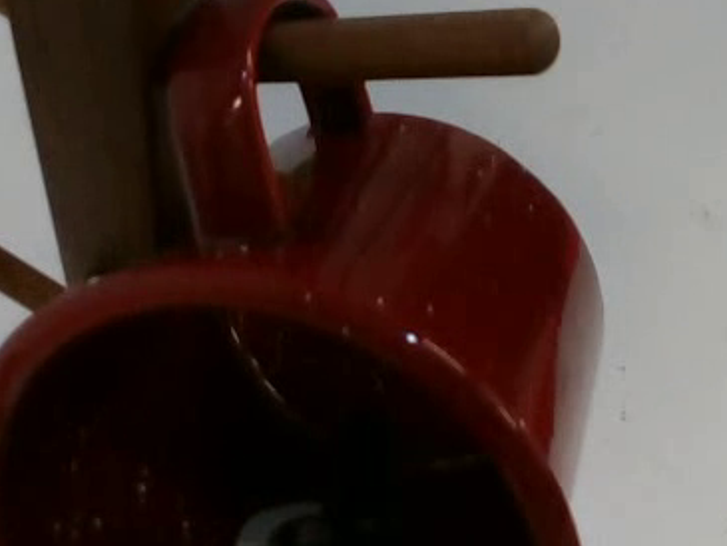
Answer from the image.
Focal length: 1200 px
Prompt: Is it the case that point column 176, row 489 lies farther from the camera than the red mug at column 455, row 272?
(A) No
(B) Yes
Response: B

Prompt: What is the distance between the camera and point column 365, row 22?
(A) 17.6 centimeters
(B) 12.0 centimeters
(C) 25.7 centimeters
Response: A

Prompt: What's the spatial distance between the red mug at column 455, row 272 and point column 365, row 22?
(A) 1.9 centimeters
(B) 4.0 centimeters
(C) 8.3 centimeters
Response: B

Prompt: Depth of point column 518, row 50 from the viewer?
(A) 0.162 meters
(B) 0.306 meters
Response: A

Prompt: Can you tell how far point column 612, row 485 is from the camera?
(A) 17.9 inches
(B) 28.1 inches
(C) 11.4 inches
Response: A

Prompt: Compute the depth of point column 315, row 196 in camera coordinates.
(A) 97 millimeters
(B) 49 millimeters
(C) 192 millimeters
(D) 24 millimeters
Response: C

